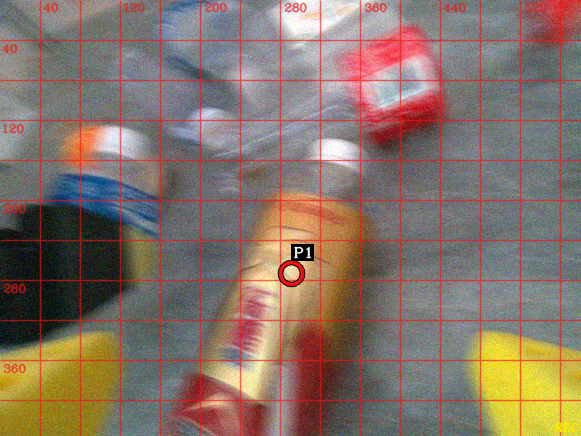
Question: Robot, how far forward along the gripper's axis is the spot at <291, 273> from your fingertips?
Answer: About 69 mm.

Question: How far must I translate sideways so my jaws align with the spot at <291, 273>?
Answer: 2 mm to the left.

